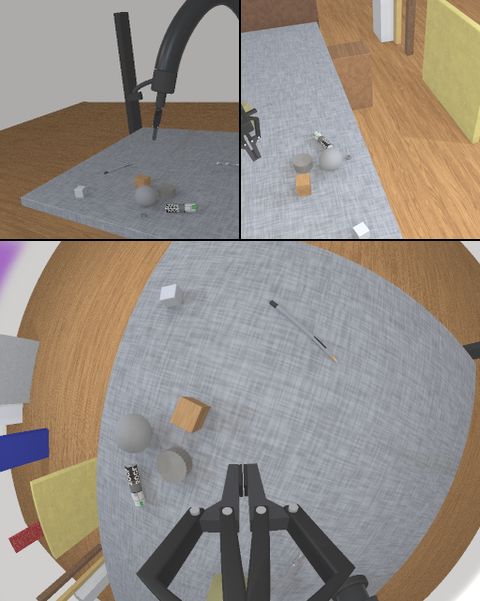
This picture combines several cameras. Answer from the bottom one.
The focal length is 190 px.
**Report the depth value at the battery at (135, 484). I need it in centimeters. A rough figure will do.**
26 centimeters

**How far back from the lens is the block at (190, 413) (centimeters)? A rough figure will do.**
21 centimeters

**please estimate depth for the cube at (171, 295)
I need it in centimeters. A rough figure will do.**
21 centimeters

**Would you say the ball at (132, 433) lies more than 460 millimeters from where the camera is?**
Nope

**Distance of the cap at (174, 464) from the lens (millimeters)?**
236 millimeters

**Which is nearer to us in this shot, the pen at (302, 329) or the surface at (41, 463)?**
The pen at (302, 329)

